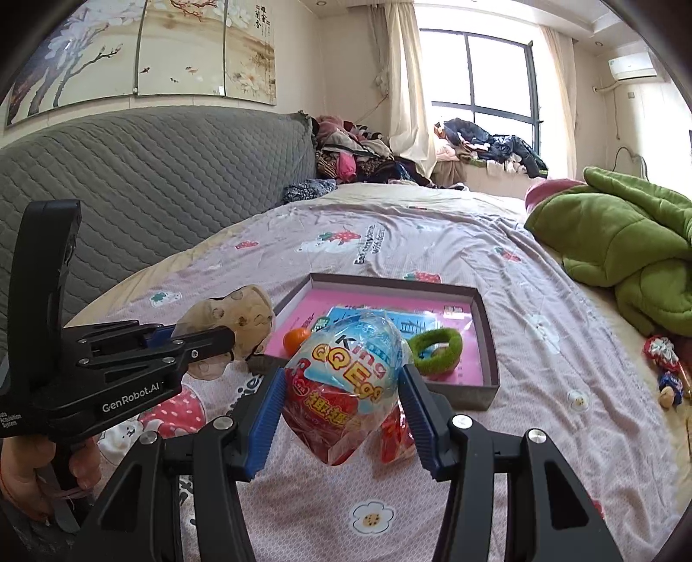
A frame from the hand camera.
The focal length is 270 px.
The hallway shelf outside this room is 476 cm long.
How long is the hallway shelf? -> The hallway shelf is 476 cm long.
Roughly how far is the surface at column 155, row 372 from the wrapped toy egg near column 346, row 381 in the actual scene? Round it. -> My estimate is 9 cm.
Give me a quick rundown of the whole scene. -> It's a bedroom seen over a bed with a patterned sheet, with black gripper jaws in the foreground around a shiny wrapped package and a shallow box of small items behind it. A second handheld gripper on the left is holding a brownish, roundish item. Further back there are piles of clothes, a bright window with cream curtains, a green blanket on the right and an air conditioner on the wall.
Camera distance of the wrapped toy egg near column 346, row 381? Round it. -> Roughly 10 cm.
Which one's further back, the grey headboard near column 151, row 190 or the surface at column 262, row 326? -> The grey headboard near column 151, row 190 is further.
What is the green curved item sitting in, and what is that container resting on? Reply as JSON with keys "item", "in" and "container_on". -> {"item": "green curved item", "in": "shallow box with a pink inside", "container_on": "bed"}
